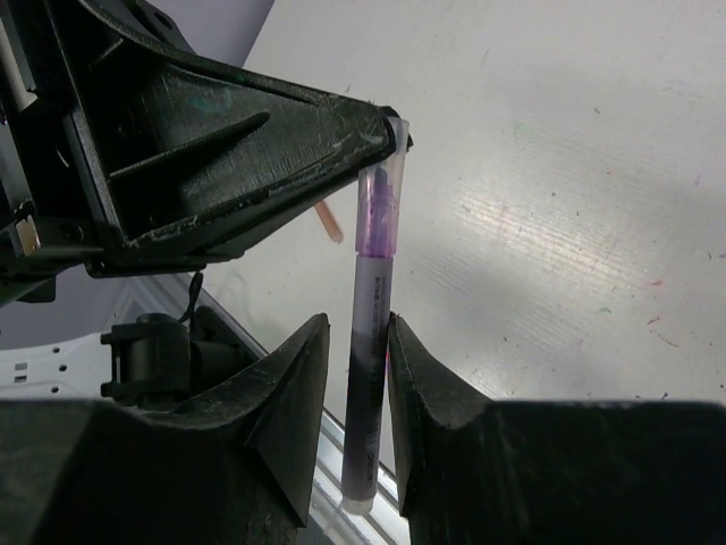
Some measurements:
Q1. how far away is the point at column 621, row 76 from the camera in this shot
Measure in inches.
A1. 14.1 inches

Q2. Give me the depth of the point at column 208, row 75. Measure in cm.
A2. 13.2 centimeters

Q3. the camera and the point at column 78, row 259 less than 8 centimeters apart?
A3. No

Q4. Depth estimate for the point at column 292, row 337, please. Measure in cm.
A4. 11.8 centimeters

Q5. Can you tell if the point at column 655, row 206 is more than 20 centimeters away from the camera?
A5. Yes

